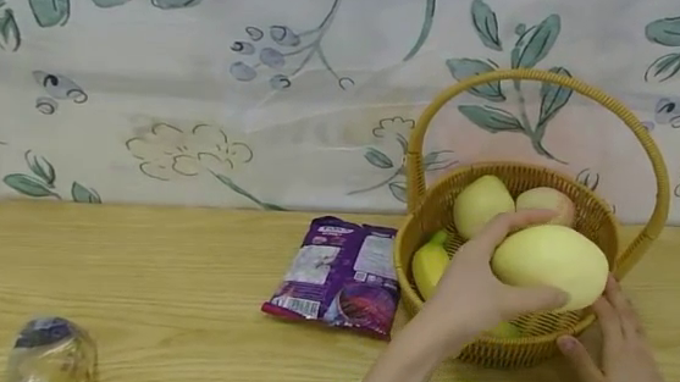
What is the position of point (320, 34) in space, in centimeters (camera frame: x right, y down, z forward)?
(-1.6, -16.1, 55.6)

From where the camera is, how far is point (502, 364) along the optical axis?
54.4cm

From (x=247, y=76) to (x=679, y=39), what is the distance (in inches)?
16.38

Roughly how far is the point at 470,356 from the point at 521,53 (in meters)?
0.332

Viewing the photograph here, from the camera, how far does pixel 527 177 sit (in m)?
0.660

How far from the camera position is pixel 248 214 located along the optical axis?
729 mm

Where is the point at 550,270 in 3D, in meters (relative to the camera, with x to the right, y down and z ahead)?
(0.149, 0.063, 0.393)

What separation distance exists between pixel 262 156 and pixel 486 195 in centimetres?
25.5

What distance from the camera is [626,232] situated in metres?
0.570

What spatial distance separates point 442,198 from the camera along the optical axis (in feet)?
2.137

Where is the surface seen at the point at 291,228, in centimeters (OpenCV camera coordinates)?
(-5.5, 4.9, 70.6)

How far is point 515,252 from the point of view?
1.342 feet

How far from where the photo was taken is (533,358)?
1.759ft

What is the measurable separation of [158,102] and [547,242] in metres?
0.423

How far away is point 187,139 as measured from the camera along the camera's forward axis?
0.666 metres

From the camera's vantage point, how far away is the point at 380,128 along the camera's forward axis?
638 mm
